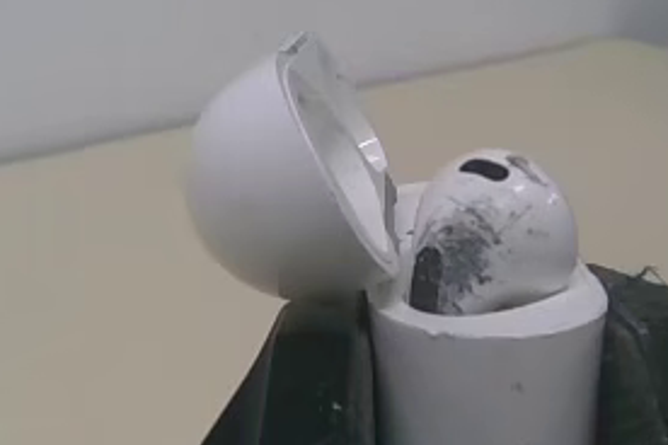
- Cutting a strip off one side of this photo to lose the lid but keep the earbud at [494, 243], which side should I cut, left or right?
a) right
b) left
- b)
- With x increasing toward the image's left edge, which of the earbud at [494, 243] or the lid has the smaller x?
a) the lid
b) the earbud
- b)
